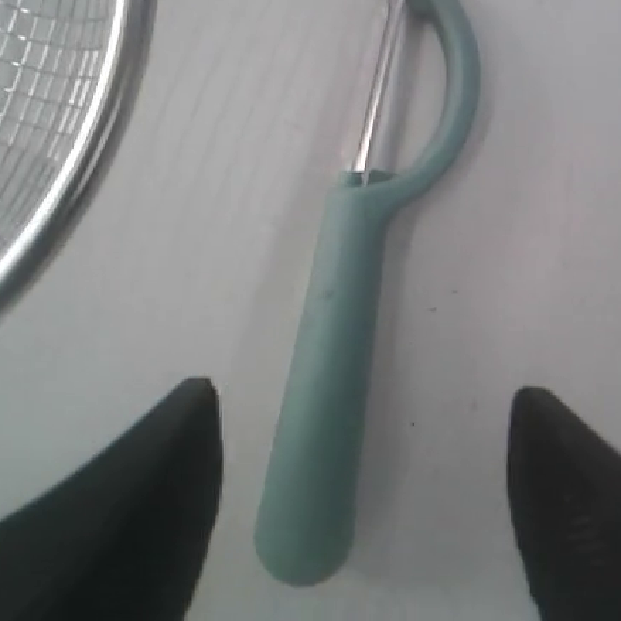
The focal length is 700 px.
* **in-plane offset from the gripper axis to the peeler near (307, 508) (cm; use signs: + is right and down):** -1.6, 4.5
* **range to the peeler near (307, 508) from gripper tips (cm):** 6.0
